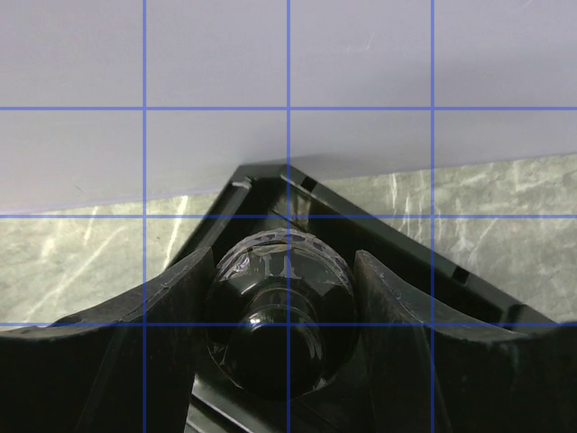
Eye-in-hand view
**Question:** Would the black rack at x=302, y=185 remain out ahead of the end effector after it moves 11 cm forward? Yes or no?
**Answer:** No

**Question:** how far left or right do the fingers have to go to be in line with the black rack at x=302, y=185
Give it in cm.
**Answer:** Right by 0.9 cm

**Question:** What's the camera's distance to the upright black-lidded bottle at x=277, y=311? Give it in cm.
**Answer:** 9.9 cm

